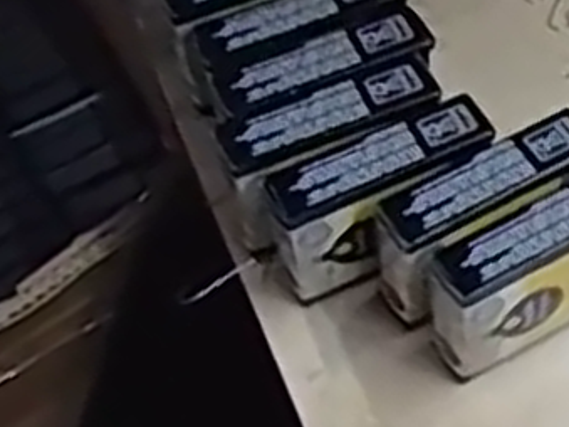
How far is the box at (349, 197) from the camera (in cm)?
40.2
